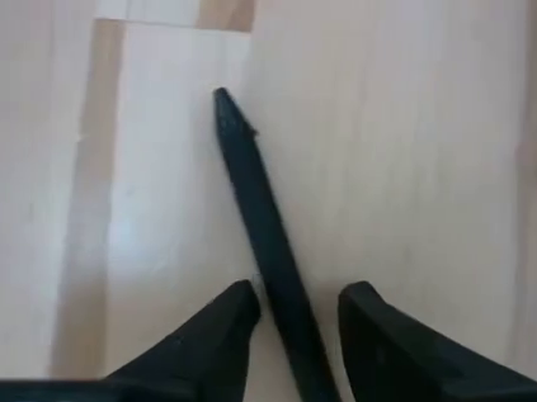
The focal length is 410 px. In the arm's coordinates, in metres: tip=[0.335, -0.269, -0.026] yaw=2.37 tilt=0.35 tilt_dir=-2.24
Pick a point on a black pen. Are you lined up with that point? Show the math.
Black pen: at (260, 228)
Where the gripper would land: (294, 303)
Offset right in the image ≈ -0.009 m
Offset up in the image ≈ 0.021 m
Image right, in the arm's axes = (cos(yaw), sin(yaw)) = (cos(2.37), sin(2.37)) = (-0.717, 0.697)
Image up, in the arm's axes = (-sin(yaw), cos(yaw)) = (-0.697, -0.717)
Move = offset right × image right + offset up × image up = -0.009 × (-0.717, 0.697) + 0.021 × (-0.697, -0.717) = (-0.008, -0.021) m
Target = tip + move = (0.335, -0.269) + (-0.008, -0.021) = (0.327, -0.290) m
Length of the move = √((-0.008)² + (-0.021)²) = 0.022 m
Lined up (within 0.02 m)? 0.022 ≥ 0.02, so no
